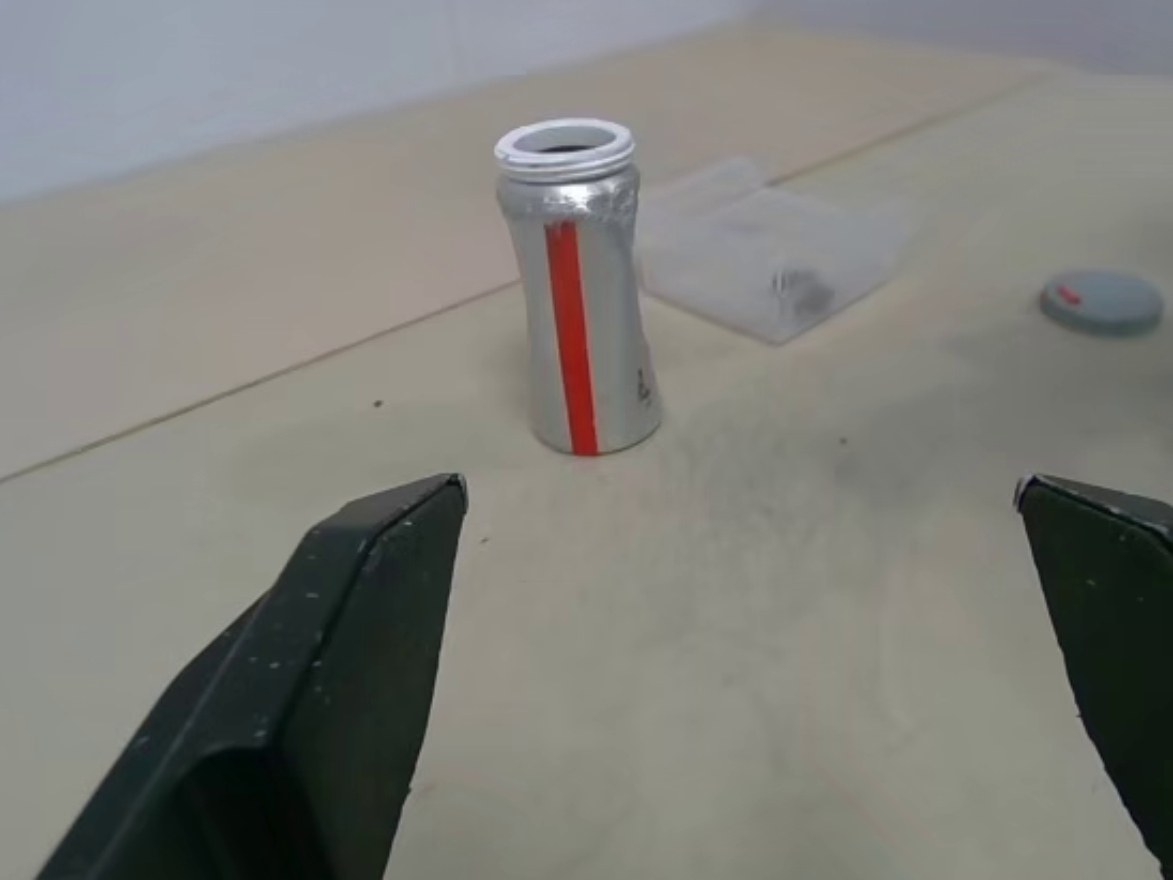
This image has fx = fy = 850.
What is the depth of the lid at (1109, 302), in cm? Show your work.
Real size ≈ 5.0 cm
Edge pixels: (1039, 297), (1162, 307)
Size in pixels = √((1162 - 1039)² + (307 - 297)²) = 123 px
Distance = focal length × real size / size in pixels = 850 × 5.0 / 123 = 34.6 cm
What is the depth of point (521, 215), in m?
0.255
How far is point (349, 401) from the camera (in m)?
0.332
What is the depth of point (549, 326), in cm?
27.5
